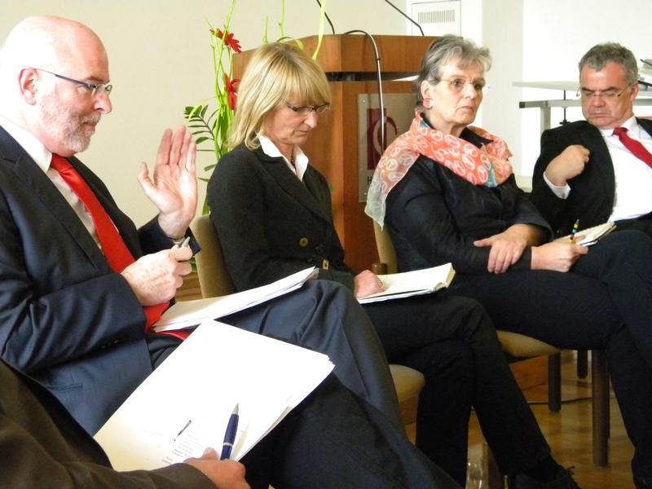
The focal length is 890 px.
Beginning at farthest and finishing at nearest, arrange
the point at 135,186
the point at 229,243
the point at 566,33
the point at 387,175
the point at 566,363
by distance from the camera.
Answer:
the point at 566,33 → the point at 135,186 → the point at 566,363 → the point at 387,175 → the point at 229,243

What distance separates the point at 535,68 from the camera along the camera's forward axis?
19.5 ft

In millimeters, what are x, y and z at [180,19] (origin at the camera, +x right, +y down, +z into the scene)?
(-731, -1132, 4457)

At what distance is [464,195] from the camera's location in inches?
105

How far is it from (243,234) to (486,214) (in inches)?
34.9

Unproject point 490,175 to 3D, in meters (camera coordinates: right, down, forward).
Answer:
(0.51, -0.21, 2.76)

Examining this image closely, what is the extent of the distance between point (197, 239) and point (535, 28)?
4351 mm

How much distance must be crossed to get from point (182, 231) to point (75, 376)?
1.67 ft

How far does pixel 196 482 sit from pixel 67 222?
0.68m

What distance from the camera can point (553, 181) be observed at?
3043 millimetres

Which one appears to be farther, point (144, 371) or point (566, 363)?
point (566, 363)

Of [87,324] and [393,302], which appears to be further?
[393,302]

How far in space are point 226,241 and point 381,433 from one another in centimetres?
84

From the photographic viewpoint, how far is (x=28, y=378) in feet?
3.78

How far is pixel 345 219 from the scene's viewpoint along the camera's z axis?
298 cm

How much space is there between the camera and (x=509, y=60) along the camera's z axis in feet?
19.4

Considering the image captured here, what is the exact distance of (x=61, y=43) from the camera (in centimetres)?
175

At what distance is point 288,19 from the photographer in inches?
196

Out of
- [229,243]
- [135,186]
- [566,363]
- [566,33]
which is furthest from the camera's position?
[566,33]

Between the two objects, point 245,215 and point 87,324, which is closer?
point 87,324

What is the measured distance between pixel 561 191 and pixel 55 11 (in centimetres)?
239

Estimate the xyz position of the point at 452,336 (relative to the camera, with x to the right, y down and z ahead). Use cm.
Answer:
(31, 23, 219)

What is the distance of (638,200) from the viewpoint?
3.10 meters
